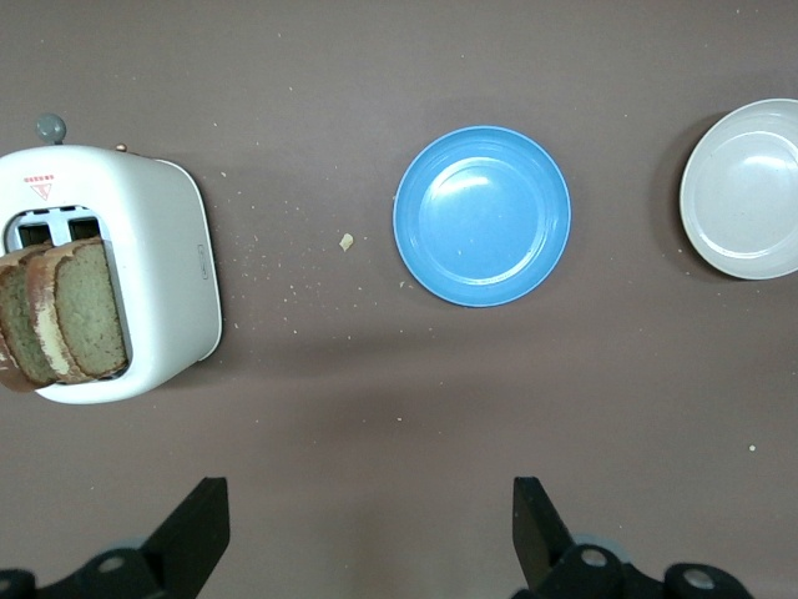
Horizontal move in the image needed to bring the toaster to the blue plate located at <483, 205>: right.
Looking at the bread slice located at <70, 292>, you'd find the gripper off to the right in this shot.
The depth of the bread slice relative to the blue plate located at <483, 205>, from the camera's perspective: closer.
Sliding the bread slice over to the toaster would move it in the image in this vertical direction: up.
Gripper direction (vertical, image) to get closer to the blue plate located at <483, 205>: up.
